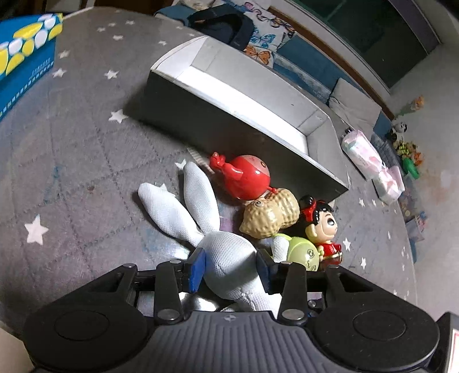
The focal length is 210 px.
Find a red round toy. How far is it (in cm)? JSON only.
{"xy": [247, 179], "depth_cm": 20.4}
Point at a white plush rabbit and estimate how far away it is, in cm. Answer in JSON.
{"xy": [231, 276], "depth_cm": 13.9}
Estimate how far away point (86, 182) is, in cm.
16.4
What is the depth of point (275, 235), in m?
0.212
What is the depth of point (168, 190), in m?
0.204
